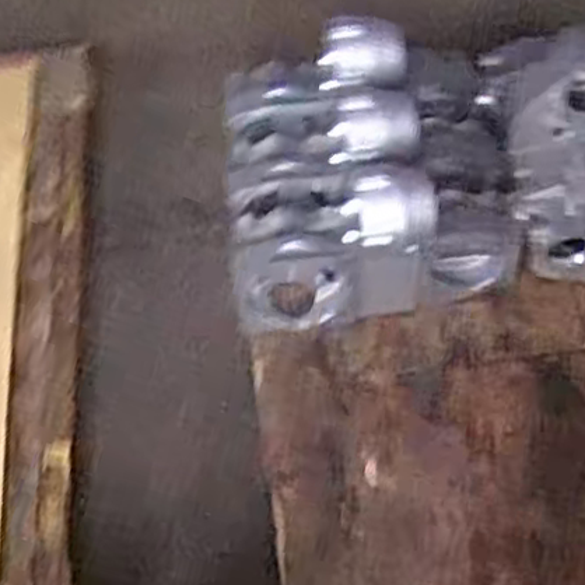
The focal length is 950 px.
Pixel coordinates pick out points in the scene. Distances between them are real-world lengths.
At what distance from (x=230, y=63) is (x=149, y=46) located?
149 mm

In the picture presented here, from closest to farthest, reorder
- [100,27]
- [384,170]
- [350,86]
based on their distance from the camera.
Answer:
[384,170] → [350,86] → [100,27]

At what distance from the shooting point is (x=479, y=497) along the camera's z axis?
1.32m

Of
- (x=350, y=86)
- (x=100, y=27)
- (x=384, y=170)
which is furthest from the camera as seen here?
(x=100, y=27)

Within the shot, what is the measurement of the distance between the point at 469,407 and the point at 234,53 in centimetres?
66.3

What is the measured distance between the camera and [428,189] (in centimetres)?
131.1

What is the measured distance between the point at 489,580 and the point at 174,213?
79.8cm

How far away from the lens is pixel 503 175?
137.2cm

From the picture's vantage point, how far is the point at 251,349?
147.4 centimetres

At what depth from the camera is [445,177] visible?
1.37 meters

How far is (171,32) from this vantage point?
1.56m

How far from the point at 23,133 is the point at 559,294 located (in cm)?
93.3

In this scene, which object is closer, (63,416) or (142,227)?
(63,416)

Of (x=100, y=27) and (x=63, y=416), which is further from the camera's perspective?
(x=100, y=27)

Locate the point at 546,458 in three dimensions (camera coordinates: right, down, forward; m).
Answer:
(0.355, 0.232, 1.321)

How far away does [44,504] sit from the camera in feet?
4.56

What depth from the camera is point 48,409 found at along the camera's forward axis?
56.21 inches

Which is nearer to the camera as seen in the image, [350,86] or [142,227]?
[350,86]

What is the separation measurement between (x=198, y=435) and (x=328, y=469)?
0.849 ft

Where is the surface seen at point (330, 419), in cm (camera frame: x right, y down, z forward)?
(5.6, 18.2, 138.3)

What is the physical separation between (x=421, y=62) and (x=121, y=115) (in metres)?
0.55

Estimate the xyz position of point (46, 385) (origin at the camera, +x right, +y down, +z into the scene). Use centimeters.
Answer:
(-35.6, 13.5, 143.7)

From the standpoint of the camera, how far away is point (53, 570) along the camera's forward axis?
1369mm
